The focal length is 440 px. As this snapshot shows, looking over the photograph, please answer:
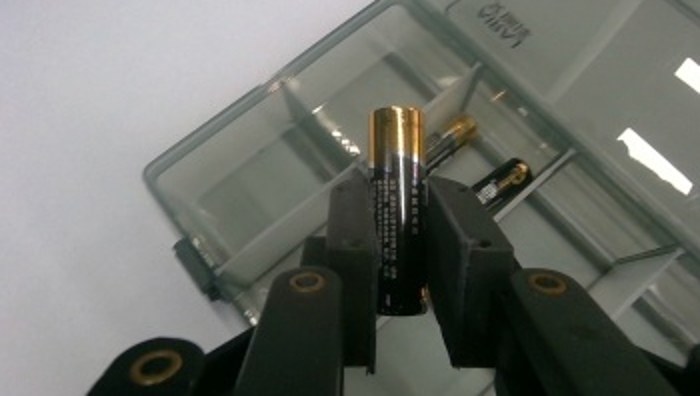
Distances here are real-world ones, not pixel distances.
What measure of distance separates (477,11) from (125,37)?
0.593 ft

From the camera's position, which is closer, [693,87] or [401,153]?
[401,153]

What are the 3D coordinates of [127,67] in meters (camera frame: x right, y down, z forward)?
(-0.114, -0.067, 0.222)

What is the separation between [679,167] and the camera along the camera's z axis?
192 millimetres

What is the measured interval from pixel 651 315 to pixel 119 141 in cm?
25.0

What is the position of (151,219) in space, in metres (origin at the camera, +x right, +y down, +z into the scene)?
(-0.091, 0.010, 0.199)

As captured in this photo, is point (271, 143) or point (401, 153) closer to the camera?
point (401, 153)

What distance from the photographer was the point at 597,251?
0.18 metres

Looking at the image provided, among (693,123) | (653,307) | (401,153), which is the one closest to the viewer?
(401,153)

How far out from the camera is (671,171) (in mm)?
192

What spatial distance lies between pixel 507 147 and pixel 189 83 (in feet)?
0.52

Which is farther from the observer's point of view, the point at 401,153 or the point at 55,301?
the point at 55,301

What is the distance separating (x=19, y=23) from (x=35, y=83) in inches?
1.54

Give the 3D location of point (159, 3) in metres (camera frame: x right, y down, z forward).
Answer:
(-0.102, -0.104, 0.232)

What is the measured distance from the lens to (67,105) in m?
0.22

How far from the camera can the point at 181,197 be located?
0.659 feet

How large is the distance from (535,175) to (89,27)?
23.8 cm

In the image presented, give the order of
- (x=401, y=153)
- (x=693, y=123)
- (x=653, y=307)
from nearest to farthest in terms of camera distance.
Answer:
1. (x=401, y=153)
2. (x=653, y=307)
3. (x=693, y=123)

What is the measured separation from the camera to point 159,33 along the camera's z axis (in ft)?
0.74

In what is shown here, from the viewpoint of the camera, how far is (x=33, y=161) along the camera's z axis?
0.21 metres

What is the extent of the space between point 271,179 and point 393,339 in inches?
3.48

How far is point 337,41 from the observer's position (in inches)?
7.12

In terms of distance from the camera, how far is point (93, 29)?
0.751ft
